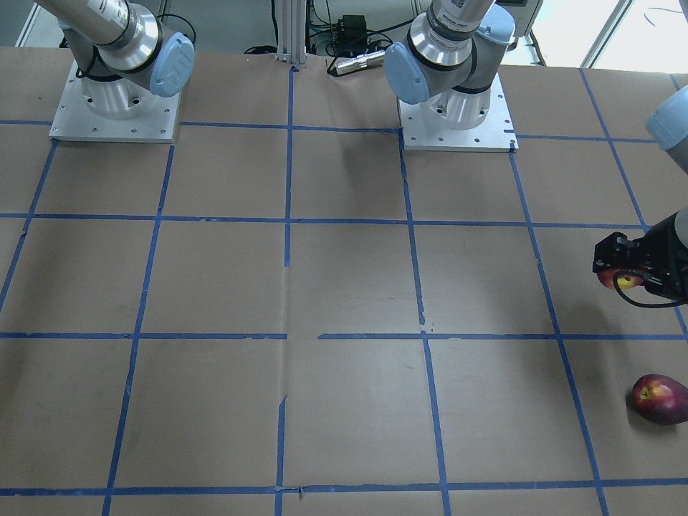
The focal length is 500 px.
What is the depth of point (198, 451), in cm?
75.4
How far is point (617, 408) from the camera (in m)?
0.818
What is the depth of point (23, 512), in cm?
70.2
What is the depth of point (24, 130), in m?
1.051
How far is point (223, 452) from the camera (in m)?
0.754
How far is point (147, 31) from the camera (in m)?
0.831
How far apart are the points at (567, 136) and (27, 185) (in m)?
1.146
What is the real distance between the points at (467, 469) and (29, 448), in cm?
65.8
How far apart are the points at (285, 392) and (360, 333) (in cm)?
16.2
